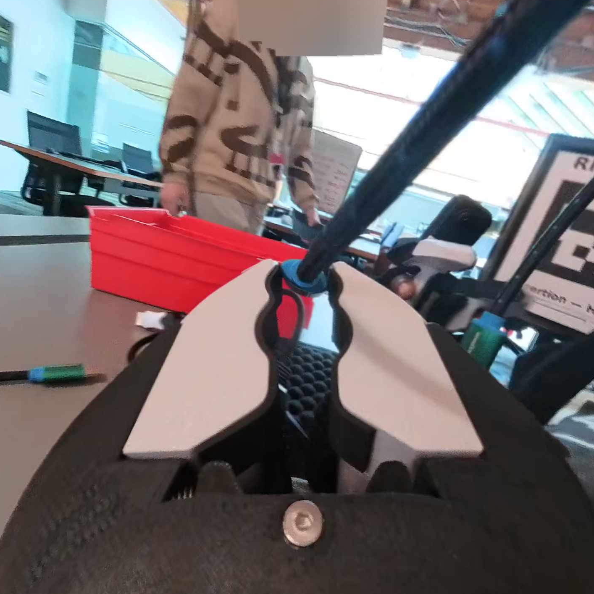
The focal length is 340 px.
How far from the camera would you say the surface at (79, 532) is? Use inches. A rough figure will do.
about 2 inches
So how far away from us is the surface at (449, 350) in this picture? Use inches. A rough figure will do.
about 3 inches
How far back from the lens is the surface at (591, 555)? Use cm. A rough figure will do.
about 5 centimeters
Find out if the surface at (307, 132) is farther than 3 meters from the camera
nope
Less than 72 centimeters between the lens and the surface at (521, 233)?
yep
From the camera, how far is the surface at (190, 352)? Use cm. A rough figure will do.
about 9 centimeters
